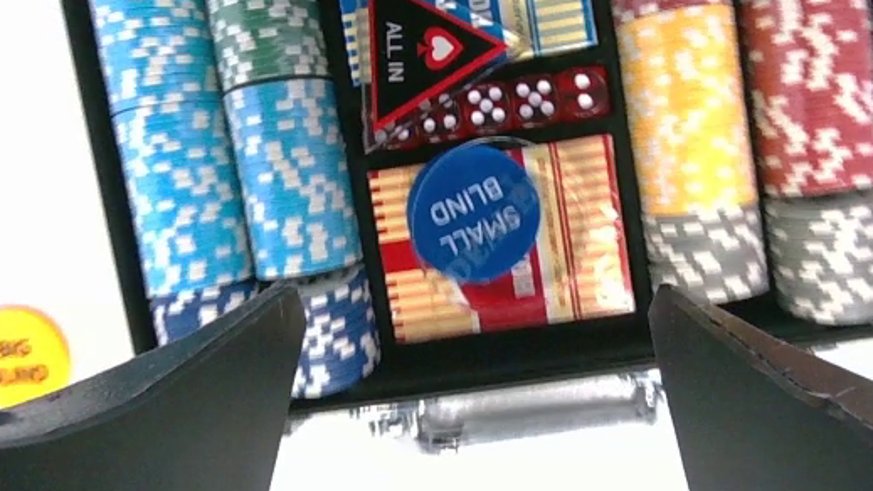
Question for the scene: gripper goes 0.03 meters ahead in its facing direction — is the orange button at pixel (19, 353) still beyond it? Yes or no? yes
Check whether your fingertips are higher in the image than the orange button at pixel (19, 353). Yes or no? Yes.
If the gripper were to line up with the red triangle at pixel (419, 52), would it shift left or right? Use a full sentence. In the photo, the red triangle at pixel (419, 52) is found to the left of the gripper.
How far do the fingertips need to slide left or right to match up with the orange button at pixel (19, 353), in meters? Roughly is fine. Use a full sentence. Lining my fingers up with the orange button at pixel (19, 353) takes a sideways move of 0.21 meters to the left.
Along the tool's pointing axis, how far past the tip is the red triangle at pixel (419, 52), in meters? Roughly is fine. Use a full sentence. The forward distance from the fingertips along the approach axis to the red triangle at pixel (419, 52) is 0.11 meters.
